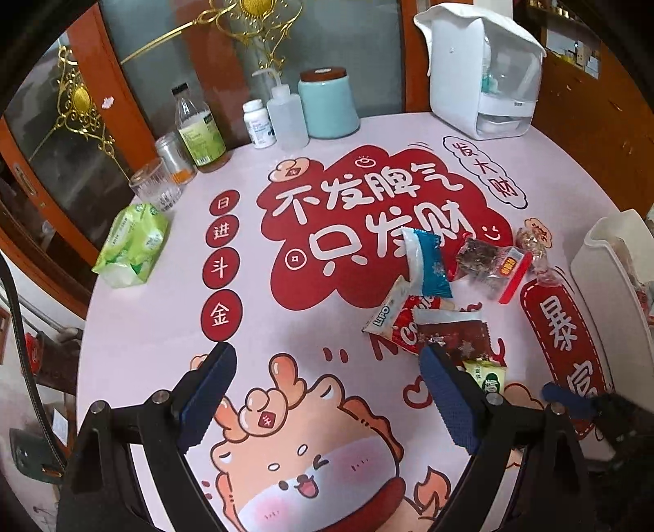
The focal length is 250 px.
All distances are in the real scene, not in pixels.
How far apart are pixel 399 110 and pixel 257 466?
728 millimetres

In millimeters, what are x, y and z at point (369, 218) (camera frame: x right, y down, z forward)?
(56, -74, 306)

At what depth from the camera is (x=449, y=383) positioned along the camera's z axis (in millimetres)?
79

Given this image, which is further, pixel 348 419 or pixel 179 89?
pixel 179 89

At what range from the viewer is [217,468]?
0.17 meters

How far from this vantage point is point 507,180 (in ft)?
1.06

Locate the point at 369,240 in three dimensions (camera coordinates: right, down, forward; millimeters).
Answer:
(52, -44, 287)

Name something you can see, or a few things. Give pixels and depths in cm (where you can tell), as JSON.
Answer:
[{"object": "glass", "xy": [157, 188]}, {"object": "green-label bottle", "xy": [198, 131], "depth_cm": 35.9}, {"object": "pill bottle", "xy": [256, 123], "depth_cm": 40.3}, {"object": "white dispenser box", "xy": [482, 70]}, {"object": "green tissue pack", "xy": [133, 246], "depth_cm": 30.4}, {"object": "teal canister", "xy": [327, 107], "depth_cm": 37.5}]

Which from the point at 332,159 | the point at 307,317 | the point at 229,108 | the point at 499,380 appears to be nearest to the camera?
the point at 499,380

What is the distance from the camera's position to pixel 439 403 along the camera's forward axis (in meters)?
0.09

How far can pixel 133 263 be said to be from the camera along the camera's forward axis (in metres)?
0.29

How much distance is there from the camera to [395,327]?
21.2 centimetres

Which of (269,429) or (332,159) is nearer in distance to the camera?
(269,429)

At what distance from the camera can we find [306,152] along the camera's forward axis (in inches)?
16.39

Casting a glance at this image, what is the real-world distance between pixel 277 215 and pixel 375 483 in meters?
0.33

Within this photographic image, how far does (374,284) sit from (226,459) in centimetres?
23.0

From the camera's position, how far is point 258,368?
8.82 inches

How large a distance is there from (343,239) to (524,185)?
0.34m
